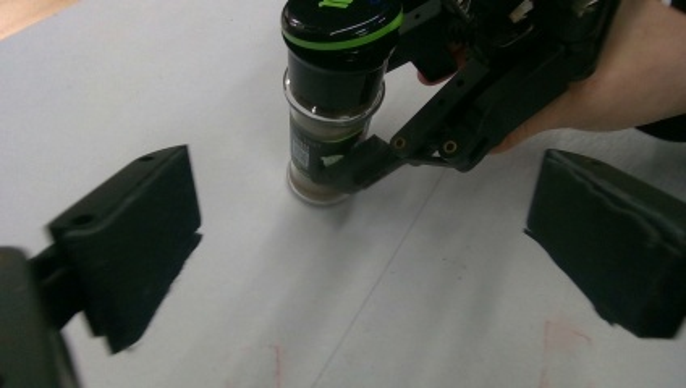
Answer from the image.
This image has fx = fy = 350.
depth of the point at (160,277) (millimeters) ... 75
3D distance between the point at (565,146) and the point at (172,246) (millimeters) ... 265
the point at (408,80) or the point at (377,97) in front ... point at (377,97)
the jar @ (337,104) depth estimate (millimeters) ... 132
